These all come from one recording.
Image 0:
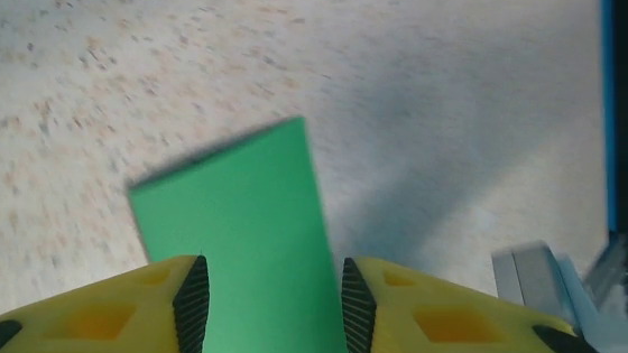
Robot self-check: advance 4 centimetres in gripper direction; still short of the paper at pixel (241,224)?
Yes
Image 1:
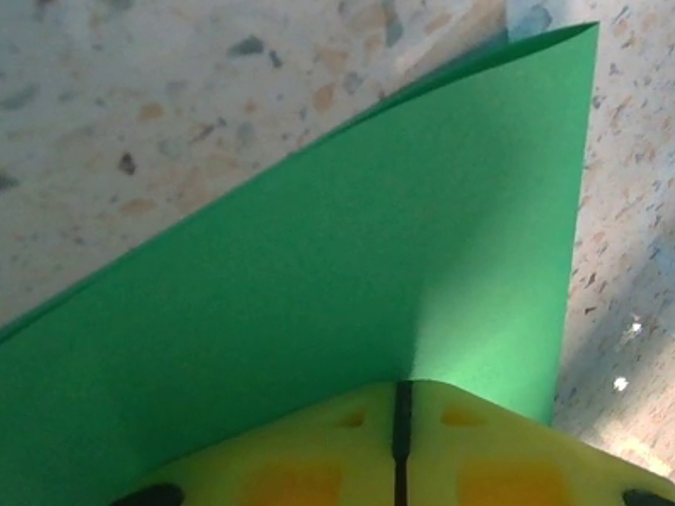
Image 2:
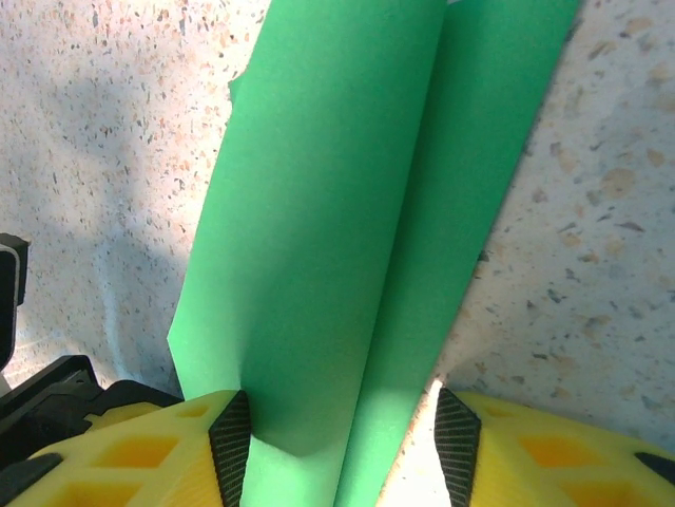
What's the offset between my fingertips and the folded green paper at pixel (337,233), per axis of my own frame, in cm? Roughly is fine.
left 0 / up 4 / forward 1
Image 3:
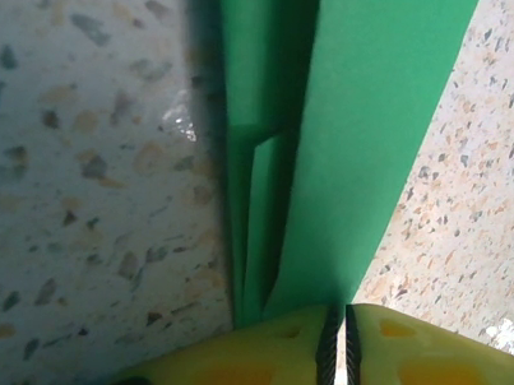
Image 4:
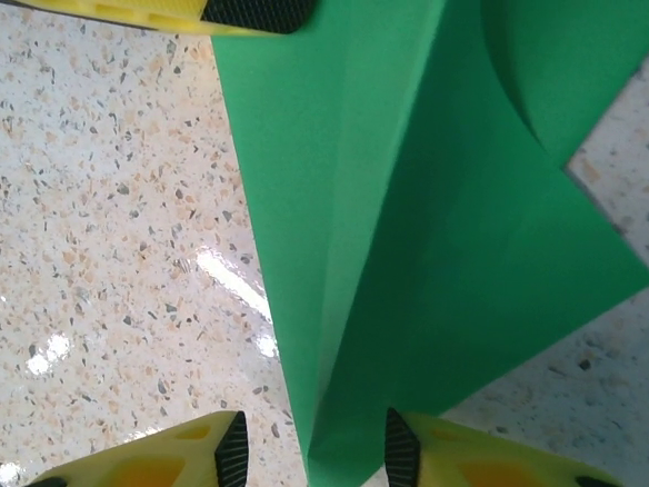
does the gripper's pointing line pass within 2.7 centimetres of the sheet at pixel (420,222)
No
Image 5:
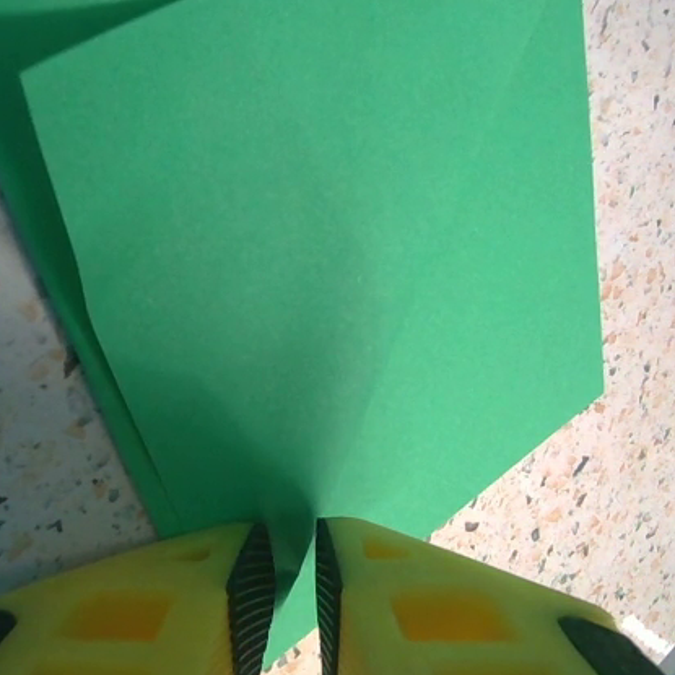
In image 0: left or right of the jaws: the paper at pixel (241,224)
left
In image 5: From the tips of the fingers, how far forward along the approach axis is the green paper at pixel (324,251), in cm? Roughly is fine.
1
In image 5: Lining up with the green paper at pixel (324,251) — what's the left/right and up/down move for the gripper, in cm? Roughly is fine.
right 1 / up 4
